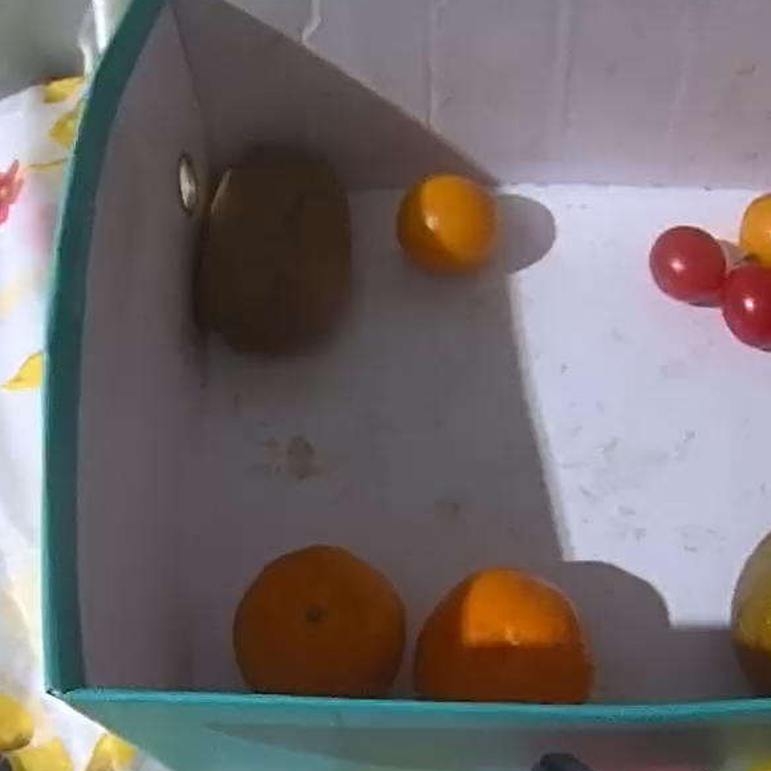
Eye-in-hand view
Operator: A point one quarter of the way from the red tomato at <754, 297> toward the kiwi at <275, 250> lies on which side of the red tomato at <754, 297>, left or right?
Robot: left
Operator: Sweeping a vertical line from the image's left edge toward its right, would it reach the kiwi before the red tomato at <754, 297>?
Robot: yes
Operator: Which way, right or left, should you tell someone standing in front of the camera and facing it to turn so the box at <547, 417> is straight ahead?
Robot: left
